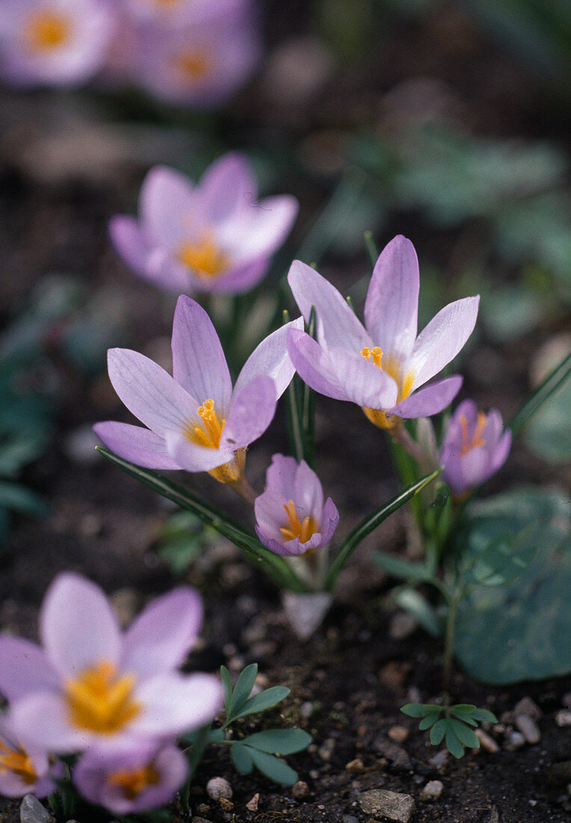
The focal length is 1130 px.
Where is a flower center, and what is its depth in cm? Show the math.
Position in the image: (101, 699)
Edges: (66, 696), (140, 706)
Size in the image = √((140 − 66)² + (706 − 696)²) = 75 px
Real size ≈ 1.6 cm
Distance = focal length × real size / size in the image = 1130 × 1.6 / 75 = 24.1 cm
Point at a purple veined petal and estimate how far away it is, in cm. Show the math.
Position in the image: (394, 298)
Edges: (391, 355), (399, 235)
Size in the image = √((399 − 391)² + (355 − 235)²) = 120 px
Real size ≈ 2.9 cm
Distance = focal length × real size / size in the image = 1130 × 2.9 / 120 = 27.3 cm
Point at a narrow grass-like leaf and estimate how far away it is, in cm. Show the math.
Position in the image: (372, 526)
Edges: (324, 586), (439, 468)
Size in the image = √((439 − 324)² + (586 − 468)²) = 165 px
Real size ≈ 4.1 cm
Distance = focal length × real size / size in the image = 1130 × 4.1 / 165 = 28.1 cm
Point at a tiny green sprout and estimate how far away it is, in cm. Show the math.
Position in the image: (450, 724)
Edges: (400, 710), (496, 722)
Size in the image = √((496 − 400)² + (722 − 710)²) = 97 px
Real size ≈ 2.3 cm
Distance = focal length × real size / size in the image = 1130 × 2.3 / 97 = 26.8 cm
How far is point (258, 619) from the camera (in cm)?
32.7
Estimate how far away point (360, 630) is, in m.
0.32
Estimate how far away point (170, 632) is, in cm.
23.7
